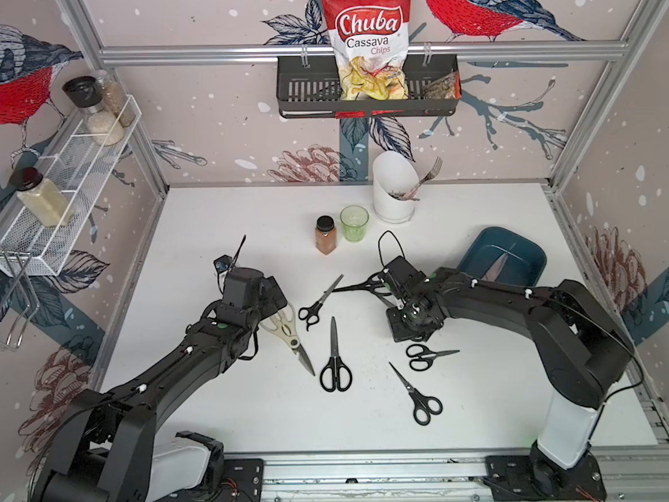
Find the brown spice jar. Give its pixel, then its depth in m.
(326, 230), 1.008 m
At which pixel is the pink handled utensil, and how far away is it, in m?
(436, 168), 1.051 m
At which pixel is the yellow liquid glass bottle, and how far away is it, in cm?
(43, 198), 67.3 cm
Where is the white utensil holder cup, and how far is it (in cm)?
(395, 178), 107.8 cm
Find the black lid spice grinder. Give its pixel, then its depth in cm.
(85, 93), 78.7 cm
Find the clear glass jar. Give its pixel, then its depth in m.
(114, 94), 0.863 m
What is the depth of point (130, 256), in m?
1.133
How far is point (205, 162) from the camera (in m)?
1.228
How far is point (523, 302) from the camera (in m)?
0.547
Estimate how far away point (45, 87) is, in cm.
81.5
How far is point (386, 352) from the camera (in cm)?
90.5
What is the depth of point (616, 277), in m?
1.020
